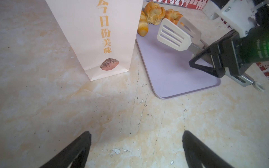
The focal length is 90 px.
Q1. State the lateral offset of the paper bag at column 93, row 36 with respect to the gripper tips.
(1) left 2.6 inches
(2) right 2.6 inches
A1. (1) left 2.6 inches

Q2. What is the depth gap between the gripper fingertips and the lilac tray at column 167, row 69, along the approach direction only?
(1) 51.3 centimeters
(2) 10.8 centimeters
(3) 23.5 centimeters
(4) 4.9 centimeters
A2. (3) 23.5 centimeters

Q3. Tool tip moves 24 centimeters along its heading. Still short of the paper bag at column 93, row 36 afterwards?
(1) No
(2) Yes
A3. (1) No

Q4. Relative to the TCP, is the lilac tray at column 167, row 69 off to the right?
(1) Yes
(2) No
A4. (1) Yes

